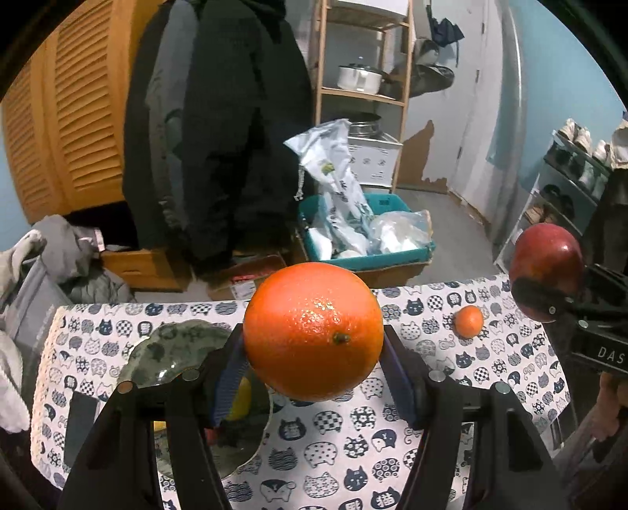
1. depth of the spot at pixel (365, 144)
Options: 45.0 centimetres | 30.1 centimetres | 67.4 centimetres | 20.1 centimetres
67.4 centimetres
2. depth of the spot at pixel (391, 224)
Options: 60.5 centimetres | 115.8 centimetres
60.5 centimetres
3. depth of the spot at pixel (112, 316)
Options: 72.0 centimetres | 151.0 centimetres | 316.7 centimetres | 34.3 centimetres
34.3 centimetres
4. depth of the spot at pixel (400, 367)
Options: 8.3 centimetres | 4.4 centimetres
8.3 centimetres
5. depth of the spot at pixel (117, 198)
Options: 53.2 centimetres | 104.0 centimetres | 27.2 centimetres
53.2 centimetres
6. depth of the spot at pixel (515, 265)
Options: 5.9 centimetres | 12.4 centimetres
12.4 centimetres
